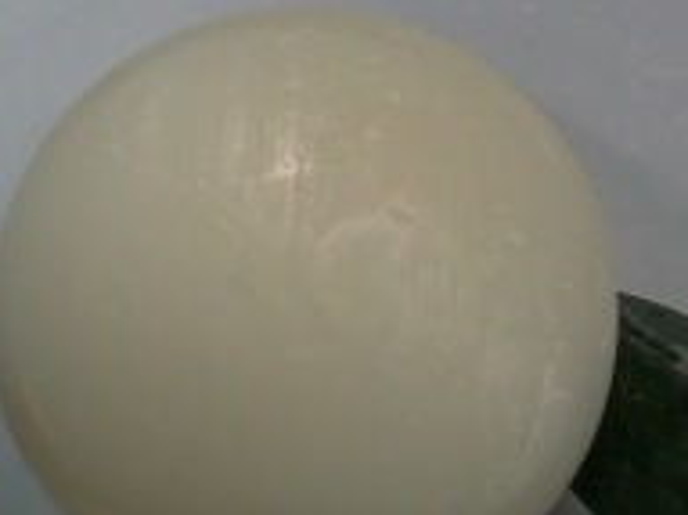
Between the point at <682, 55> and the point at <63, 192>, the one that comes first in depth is the point at <63, 192>.
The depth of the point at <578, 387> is 78mm.
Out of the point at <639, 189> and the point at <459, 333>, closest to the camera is the point at <459, 333>.
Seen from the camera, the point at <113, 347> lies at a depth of 72mm.
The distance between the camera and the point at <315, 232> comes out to 76mm.
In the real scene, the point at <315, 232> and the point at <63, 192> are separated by 26mm, point to point.
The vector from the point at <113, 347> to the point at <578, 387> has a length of 44mm.
